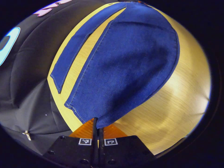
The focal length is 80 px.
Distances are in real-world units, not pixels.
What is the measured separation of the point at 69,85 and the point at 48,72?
357 mm

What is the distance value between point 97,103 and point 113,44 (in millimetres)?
129

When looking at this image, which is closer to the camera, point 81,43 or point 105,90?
point 105,90

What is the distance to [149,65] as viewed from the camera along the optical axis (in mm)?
91

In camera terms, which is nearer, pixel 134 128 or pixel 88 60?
pixel 134 128

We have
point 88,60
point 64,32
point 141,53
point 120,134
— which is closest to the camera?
point 120,134

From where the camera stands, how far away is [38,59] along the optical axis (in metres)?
0.245

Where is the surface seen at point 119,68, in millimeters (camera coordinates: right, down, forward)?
(12, -27, 114)

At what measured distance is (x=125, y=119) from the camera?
0.104 metres

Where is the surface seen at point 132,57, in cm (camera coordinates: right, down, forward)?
(3.3, -4.5, 10.5)

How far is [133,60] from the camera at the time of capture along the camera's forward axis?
0.342 feet

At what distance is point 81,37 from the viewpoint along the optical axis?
0.204 meters

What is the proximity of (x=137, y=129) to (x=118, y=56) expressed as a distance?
135mm

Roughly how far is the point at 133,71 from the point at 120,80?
0.026m

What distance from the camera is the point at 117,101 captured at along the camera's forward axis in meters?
0.108

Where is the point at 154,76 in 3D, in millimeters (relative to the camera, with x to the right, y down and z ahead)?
(54, -10, 84)

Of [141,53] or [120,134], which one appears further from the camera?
[141,53]

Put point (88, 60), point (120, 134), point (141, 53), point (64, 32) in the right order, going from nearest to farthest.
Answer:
point (120, 134), point (141, 53), point (88, 60), point (64, 32)

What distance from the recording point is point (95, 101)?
12.9 cm

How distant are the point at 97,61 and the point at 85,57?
0.208 ft

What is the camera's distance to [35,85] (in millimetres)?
290

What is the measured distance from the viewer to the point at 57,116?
355 mm

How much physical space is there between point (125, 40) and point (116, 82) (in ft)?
0.285
